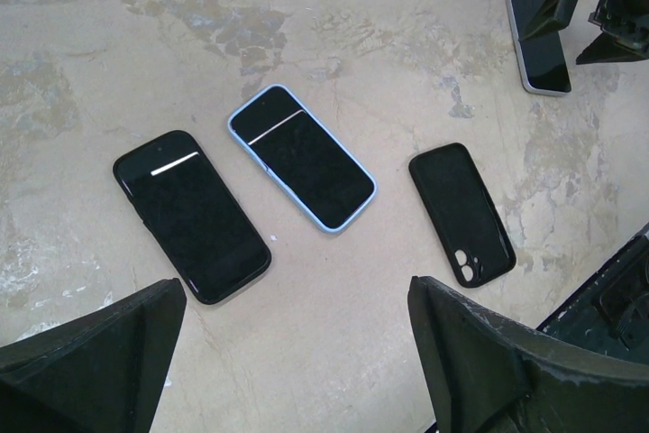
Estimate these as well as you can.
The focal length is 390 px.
Determine whether the gripper is lined up with the blue-edged phone at [281, 134] to a tolerance of 0.05 m.
Options: Yes | No
No
pointing line of jaws within 0.05 m of the light blue case at [243, 144]
Options: Yes | No
No
What is the separation between the fingertips and the black phone at [193, 216]?
Options: 0.22 m | 0.07 m | 0.13 m | 0.04 m
0.22 m
I need to line up with the black case at [451, 187]. How far sideways?
Options: right by 0.15 m | left by 0.15 m
right by 0.15 m
What is the projected distance from the fingertips to the black case at [451, 187] along the approach direction?
Options: 0.14 m | 0.23 m
0.23 m
How far past the fingertips, in the pointing direction, is the light blue case at [243, 144]?
Options: 0.11 m | 0.22 m | 0.45 m
0.22 m
